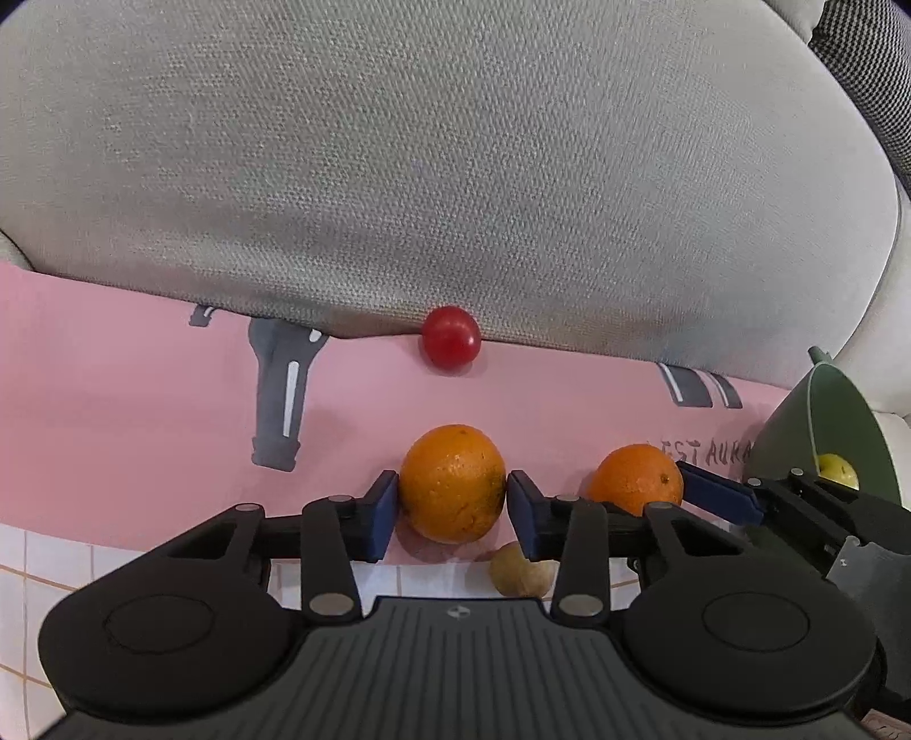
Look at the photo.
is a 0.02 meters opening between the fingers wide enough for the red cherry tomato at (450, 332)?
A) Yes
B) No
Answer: B)
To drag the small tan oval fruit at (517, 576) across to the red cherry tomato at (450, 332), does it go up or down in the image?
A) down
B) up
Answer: B)
